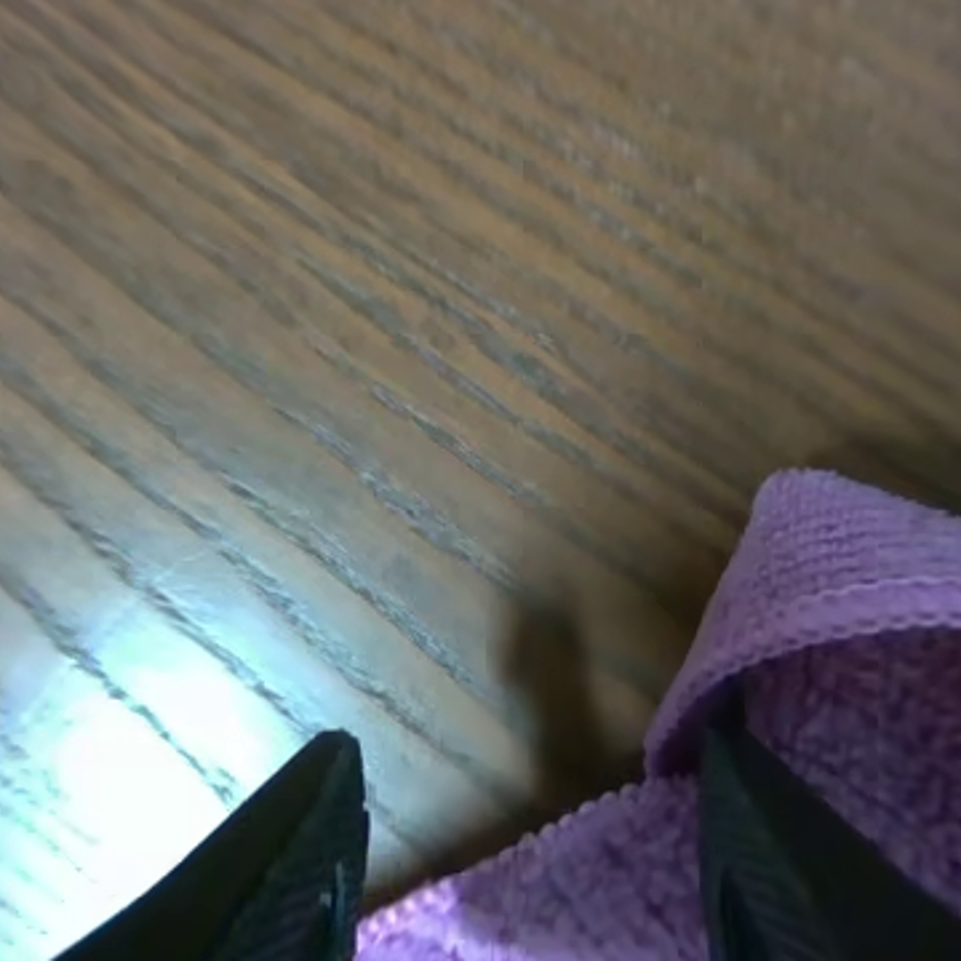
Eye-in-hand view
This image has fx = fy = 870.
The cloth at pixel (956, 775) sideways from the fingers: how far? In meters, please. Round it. Probably 0.06 meters to the right.
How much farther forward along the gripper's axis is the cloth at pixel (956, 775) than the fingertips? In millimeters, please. Around 12 millimeters to go.
